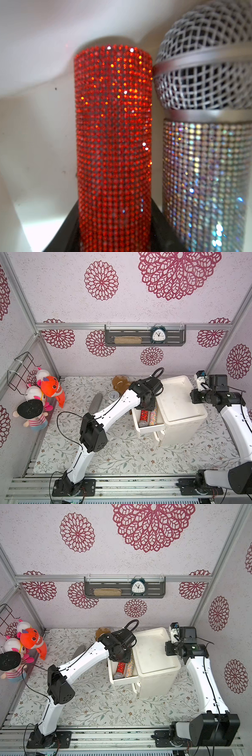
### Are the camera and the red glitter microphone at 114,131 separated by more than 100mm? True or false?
False

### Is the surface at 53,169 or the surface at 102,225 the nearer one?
The surface at 102,225

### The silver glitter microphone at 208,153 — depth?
About 62mm

